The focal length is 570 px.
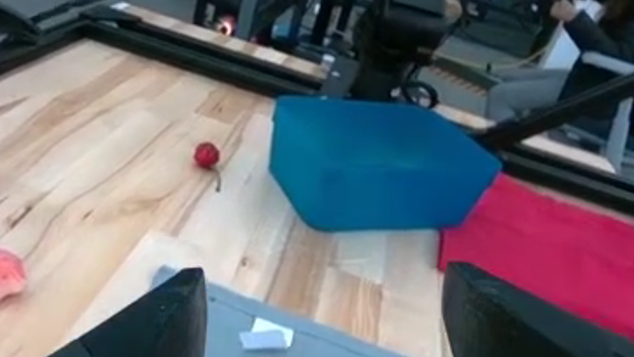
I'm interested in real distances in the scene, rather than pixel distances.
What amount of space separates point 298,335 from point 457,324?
10.65 inches

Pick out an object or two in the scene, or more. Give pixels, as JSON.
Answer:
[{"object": "tub", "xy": [384, 163]}]

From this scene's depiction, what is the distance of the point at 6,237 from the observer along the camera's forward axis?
0.352m

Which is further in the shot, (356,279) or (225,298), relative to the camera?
(356,279)

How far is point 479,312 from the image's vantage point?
0.093 m

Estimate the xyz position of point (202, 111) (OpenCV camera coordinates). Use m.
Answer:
(-0.125, -0.073, 0.606)

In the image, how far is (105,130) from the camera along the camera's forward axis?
508 millimetres

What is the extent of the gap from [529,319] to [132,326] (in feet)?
0.182

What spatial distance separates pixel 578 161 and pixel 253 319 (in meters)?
0.568

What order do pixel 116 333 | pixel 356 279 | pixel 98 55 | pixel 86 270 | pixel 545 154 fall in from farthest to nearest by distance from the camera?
1. pixel 545 154
2. pixel 98 55
3. pixel 356 279
4. pixel 86 270
5. pixel 116 333

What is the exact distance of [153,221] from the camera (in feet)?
1.363

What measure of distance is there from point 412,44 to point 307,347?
1.305ft

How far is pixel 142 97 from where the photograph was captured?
0.593 metres

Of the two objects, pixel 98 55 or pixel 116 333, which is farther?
pixel 98 55

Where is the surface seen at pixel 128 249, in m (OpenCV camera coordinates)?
(-0.130, 0.049, 0.379)

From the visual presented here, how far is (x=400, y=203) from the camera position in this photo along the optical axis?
19.20 inches

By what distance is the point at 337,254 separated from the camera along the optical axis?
1.473 ft

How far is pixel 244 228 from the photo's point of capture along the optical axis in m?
0.442
